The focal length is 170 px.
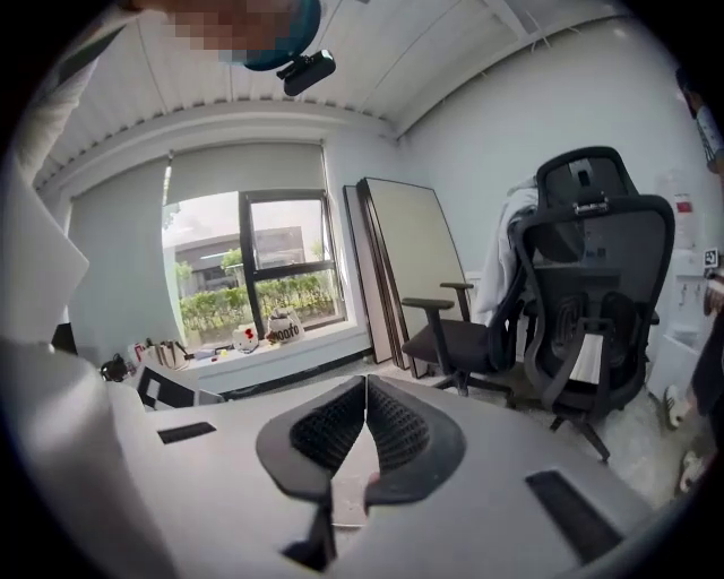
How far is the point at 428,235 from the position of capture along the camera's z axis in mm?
1647

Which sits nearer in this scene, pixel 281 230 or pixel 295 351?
pixel 295 351

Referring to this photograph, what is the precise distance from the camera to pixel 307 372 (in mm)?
1541

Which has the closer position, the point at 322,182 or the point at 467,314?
the point at 467,314

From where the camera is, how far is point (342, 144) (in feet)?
5.485

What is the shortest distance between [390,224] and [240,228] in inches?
60.29

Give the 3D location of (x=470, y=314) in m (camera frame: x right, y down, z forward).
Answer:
(0.790, 0.192, 1.182)

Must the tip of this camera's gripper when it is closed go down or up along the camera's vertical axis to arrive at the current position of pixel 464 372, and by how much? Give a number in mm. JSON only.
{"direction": "down", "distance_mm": 416}

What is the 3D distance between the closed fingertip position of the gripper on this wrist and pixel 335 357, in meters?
1.732

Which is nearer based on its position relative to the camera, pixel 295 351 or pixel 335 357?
pixel 295 351

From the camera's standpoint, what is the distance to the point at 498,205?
4.239 feet

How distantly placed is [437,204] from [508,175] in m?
0.848

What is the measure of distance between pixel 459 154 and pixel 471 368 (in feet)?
6.813

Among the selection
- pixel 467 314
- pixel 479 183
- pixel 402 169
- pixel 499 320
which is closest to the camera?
pixel 499 320

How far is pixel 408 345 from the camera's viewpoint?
38.22 inches

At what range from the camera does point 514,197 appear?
51.5 centimetres

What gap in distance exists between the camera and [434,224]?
1.729 metres

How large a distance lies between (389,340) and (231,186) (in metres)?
2.288

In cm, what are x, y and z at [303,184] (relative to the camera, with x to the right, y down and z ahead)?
(-72.0, -120.2, 170.3)

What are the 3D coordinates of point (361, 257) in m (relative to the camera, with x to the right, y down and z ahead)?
(-0.052, -0.321, 1.649)

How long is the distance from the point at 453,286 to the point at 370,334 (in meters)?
0.900

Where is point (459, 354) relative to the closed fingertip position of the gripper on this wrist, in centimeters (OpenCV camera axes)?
(47.8, 27.5, 66.5)

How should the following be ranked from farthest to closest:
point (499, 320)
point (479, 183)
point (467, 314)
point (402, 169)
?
point (402, 169) > point (479, 183) > point (467, 314) > point (499, 320)

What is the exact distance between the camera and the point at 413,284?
1.456m

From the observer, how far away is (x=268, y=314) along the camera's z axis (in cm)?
166.6

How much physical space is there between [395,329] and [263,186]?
2015 millimetres

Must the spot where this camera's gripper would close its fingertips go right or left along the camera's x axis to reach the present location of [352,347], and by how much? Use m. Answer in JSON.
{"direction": "left", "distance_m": 0.147}
